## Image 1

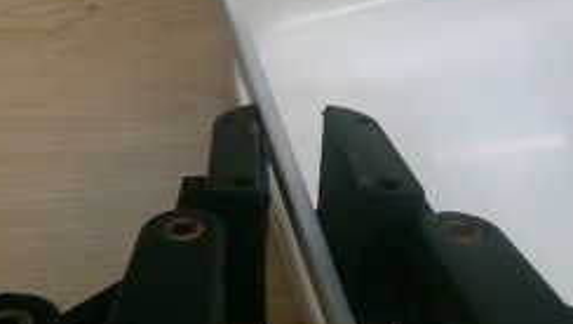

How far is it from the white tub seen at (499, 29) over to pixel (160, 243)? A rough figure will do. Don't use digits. eighteen centimetres
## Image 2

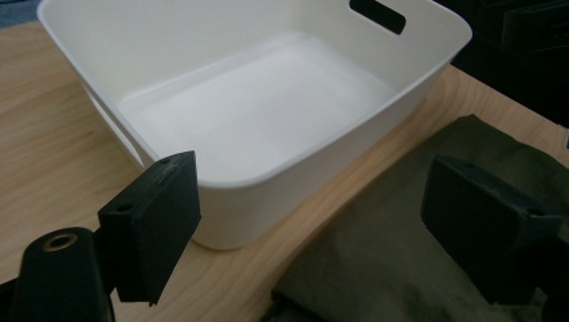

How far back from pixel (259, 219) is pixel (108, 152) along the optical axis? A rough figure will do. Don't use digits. six centimetres
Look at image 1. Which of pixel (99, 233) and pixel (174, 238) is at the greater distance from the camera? pixel (99, 233)
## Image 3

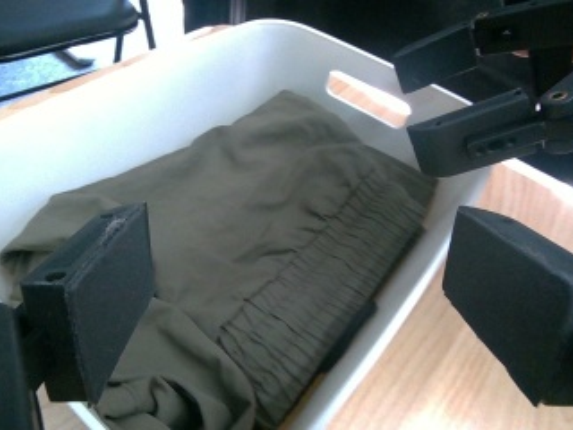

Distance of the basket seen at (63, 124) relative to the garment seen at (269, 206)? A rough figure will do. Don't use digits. thirteen centimetres
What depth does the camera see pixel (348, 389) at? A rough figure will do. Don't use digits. thirteen centimetres
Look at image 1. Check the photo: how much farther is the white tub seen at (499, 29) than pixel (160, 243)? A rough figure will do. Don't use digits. fourteen centimetres
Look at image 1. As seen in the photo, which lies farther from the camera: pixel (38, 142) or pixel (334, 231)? pixel (38, 142)
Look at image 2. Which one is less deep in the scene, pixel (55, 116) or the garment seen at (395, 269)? the garment seen at (395, 269)
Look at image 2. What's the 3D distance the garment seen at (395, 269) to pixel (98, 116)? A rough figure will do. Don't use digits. twenty-six centimetres
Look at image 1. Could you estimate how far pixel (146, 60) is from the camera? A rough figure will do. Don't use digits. twenty centimetres
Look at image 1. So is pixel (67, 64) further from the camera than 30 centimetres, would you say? no
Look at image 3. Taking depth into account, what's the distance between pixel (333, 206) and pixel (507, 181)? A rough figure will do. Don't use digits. twenty centimetres
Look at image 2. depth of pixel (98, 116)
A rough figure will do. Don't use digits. twenty-five centimetres
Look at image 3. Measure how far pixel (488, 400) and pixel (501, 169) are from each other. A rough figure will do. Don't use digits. twenty-three centimetres
